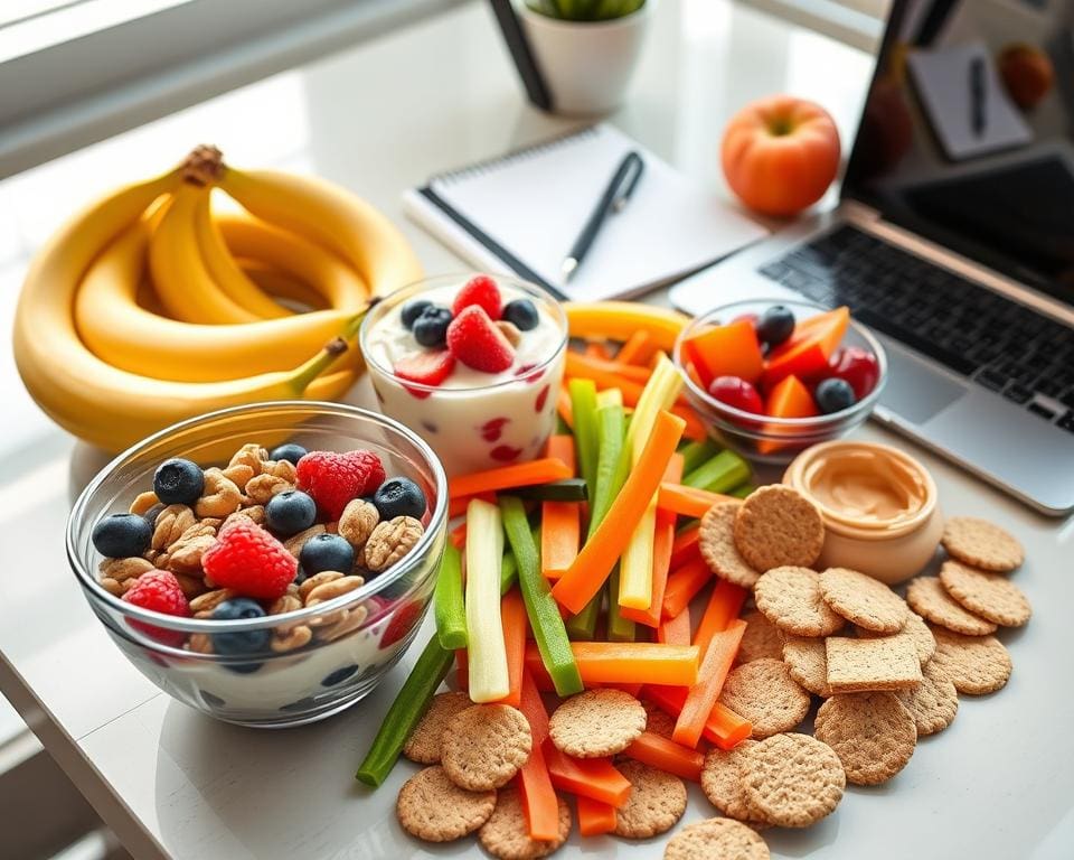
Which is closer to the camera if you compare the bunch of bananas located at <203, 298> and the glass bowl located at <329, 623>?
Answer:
the glass bowl
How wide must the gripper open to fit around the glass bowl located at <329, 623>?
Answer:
5.7 in
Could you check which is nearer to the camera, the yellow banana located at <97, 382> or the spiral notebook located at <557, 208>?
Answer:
the yellow banana
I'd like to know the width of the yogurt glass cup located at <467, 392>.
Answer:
3.8 in
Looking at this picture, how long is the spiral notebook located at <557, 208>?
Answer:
8.4 in
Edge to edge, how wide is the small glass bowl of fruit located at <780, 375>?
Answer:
4.0 in
